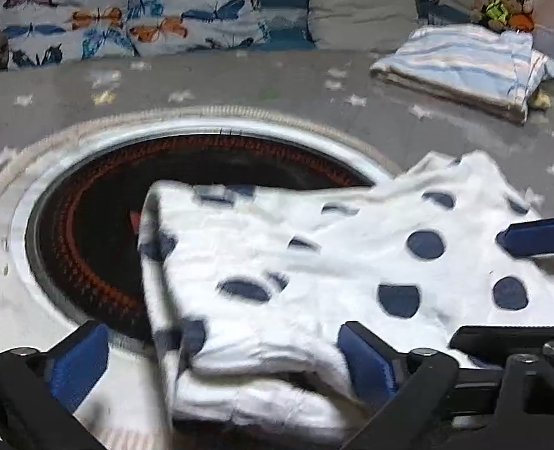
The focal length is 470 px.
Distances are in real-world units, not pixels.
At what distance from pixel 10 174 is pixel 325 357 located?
0.264m

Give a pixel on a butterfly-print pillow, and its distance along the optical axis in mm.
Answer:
(134, 9), 1636 mm

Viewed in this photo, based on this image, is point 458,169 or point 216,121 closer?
point 458,169

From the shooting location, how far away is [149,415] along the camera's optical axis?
16.6cm

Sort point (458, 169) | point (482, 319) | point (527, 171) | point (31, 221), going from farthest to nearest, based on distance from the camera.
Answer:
point (527, 171) > point (458, 169) > point (31, 221) > point (482, 319)

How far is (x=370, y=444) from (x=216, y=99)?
15.92 inches

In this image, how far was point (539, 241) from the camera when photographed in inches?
8.46

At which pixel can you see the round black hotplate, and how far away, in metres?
[108, 241], 0.254 metres

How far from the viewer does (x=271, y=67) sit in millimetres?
537

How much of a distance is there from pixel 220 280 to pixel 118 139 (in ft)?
0.753

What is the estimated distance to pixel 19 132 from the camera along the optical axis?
1.123 feet

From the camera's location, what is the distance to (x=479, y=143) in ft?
1.391

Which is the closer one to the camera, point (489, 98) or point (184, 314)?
point (184, 314)

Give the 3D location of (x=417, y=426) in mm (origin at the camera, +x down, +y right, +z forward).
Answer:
(33, 24, 70)

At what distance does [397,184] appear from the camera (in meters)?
0.283

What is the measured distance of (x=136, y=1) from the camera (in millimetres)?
1631

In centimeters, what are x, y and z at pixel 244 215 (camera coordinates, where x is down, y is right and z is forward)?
(-0.4, -1.5, 20.9)

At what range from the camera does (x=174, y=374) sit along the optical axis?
0.151 metres

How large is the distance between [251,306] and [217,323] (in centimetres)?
1.6

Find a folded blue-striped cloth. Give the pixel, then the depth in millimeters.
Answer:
[465,69], 518 millimeters
